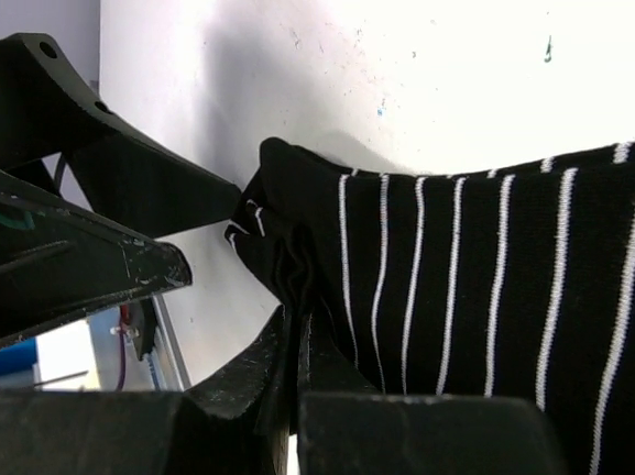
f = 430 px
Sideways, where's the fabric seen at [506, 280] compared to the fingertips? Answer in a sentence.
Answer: Measured left/right from the fingertips, the fabric seen at [506, 280] sits 4.4 cm right.
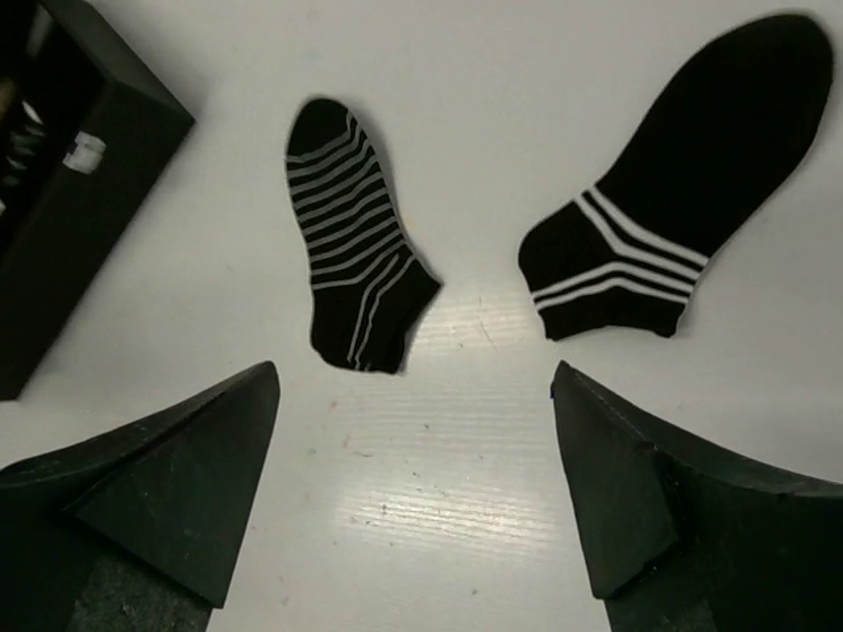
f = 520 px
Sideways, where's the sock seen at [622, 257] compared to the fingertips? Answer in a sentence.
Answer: Measured left/right from the fingertips, the sock seen at [622, 257] sits 11.0 cm right.
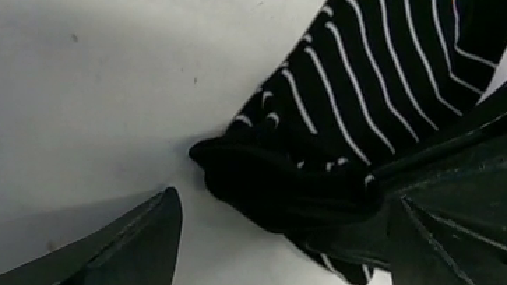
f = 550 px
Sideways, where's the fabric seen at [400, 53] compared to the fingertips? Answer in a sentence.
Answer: Measured left/right from the fingertips, the fabric seen at [400, 53] sits 3.9 cm right.
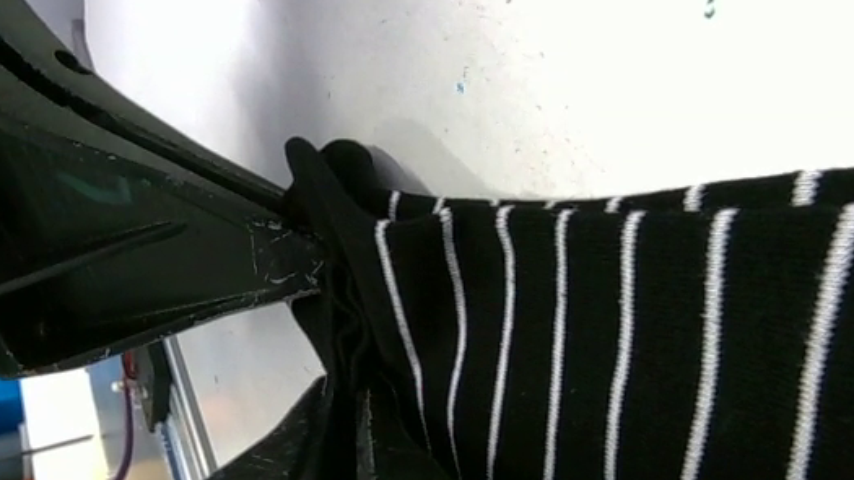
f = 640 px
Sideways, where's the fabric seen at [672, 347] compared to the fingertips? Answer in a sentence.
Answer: Measured left/right from the fingertips, the fabric seen at [672, 347] sits 4.2 cm right.
